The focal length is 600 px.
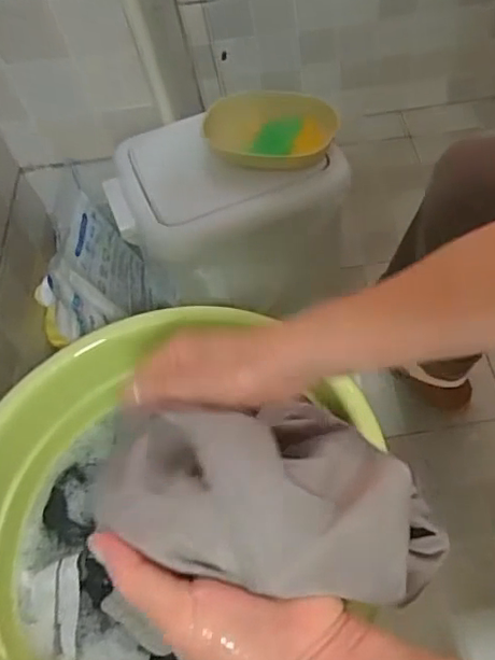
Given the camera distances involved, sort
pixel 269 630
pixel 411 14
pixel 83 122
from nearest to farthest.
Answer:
pixel 269 630 → pixel 83 122 → pixel 411 14

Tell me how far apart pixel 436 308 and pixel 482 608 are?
520 mm

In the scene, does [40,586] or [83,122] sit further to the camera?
[83,122]

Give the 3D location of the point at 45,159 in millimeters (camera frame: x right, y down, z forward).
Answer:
(-256, -222, 788)

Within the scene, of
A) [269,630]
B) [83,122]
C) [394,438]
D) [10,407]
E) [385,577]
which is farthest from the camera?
[394,438]

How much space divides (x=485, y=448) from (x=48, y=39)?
2.449 feet

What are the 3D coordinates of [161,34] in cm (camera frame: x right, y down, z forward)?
(-15.0, -52.2, 102.4)

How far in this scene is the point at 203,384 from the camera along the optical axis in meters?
0.410

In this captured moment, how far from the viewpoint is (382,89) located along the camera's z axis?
1.151 meters

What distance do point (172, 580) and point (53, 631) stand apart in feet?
1.056

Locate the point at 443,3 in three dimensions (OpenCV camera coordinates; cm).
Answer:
(36.7, -61.2, 101.7)

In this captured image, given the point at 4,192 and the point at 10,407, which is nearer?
the point at 10,407

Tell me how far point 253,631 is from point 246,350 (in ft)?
0.525

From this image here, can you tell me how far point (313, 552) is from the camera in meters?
0.324

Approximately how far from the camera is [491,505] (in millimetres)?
802

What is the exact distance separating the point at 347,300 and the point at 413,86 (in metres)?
0.937

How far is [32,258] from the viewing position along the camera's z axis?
80.1 centimetres

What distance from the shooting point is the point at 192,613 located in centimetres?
30.1

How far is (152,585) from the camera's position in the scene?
1.006 ft

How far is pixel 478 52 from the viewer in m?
1.090

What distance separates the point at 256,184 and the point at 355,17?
0.600 m

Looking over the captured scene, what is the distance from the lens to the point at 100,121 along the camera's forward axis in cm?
73.5

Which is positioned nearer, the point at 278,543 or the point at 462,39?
the point at 278,543
